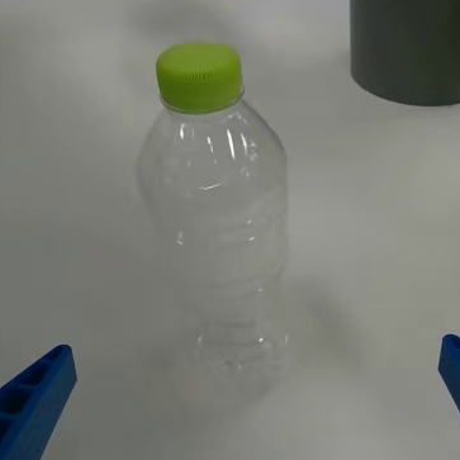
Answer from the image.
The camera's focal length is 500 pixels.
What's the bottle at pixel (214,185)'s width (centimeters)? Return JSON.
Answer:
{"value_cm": 6.0}
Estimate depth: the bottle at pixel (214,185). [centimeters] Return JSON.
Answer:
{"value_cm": 19.1}
